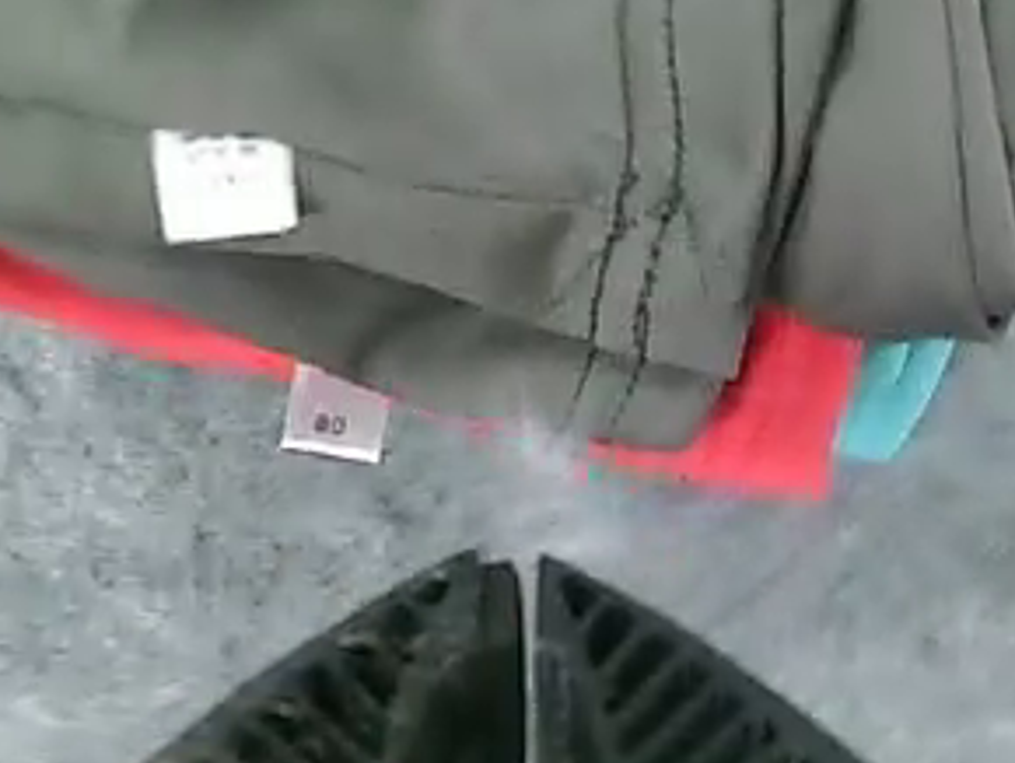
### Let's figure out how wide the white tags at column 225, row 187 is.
About 16 millimeters.

